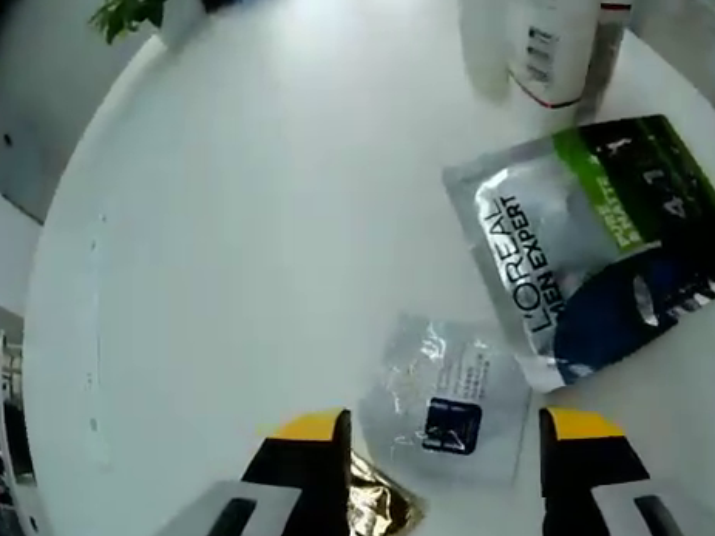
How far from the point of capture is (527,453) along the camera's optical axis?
0.337 feet

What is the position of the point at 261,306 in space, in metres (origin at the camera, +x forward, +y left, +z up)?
(0.172, 0.053, -0.020)

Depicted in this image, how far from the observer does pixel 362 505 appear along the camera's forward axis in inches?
4.66

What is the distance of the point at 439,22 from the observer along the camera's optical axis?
22.5 cm

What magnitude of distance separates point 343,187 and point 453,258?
2.97 inches

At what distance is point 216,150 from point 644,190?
0.990ft

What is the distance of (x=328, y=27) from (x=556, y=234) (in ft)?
1.04

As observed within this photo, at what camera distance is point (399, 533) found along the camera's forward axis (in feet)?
0.35

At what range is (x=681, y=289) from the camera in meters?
0.09

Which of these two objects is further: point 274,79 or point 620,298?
point 274,79

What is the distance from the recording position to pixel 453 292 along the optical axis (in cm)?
13.8

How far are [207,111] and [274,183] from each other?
0.17 metres

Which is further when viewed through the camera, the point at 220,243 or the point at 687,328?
the point at 220,243

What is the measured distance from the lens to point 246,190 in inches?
8.31

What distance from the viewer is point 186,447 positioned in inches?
6.36

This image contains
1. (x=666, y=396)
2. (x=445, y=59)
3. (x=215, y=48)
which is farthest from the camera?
(x=215, y=48)

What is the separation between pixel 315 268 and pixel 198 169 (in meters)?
0.17

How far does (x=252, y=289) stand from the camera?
17.8 centimetres

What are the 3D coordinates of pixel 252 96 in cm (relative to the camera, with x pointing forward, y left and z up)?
(26.5, 10.6, 15.5)

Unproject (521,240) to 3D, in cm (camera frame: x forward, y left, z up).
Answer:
(13.2, -7.2, 1.3)

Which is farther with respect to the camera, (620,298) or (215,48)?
(215,48)

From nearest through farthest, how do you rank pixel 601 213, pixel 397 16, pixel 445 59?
pixel 601 213, pixel 445 59, pixel 397 16

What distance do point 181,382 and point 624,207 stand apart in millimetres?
268
